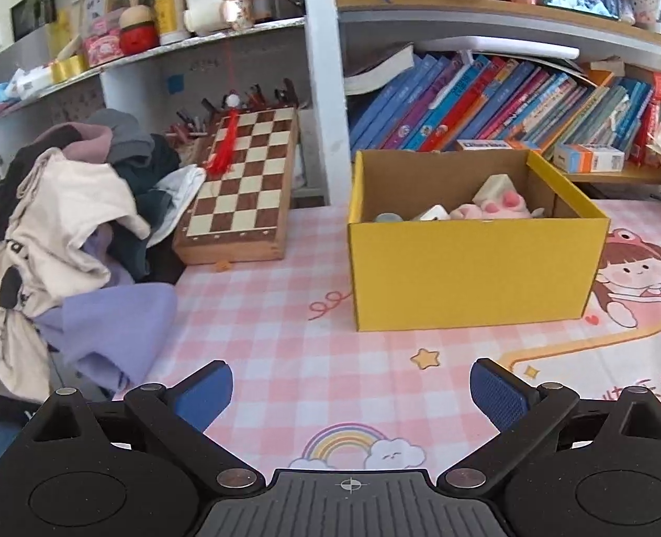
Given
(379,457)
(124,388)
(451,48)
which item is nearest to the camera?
(379,457)

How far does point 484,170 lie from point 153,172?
0.48 meters

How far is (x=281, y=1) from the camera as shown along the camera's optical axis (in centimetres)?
55.5

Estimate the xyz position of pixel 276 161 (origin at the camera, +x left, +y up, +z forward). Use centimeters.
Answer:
(7.8, 15.2, 53.8)

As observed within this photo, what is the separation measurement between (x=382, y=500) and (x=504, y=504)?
20 mm

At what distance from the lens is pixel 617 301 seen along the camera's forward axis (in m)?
0.36

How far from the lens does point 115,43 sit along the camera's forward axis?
546 millimetres

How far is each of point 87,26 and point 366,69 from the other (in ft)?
1.78

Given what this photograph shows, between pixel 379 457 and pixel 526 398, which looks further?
pixel 379 457

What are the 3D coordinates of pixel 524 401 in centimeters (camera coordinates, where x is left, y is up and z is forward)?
(-5.2, -3.6, 9.2)

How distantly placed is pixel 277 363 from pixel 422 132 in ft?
1.56

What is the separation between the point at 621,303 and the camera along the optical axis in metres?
0.35

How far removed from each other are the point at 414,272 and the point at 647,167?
26.62 inches

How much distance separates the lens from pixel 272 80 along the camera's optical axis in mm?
781

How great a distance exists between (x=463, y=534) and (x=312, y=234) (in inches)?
20.38

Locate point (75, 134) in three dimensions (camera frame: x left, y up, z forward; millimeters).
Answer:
(414, 215, 506)

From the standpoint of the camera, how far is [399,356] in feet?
1.12

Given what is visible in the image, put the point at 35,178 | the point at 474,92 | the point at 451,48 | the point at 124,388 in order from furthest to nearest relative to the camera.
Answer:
the point at 474,92
the point at 451,48
the point at 35,178
the point at 124,388

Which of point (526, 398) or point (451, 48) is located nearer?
point (526, 398)

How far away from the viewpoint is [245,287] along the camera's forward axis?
1.505ft

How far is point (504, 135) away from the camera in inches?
24.57

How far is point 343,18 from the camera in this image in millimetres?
577

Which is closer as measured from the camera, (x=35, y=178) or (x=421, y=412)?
(x=421, y=412)
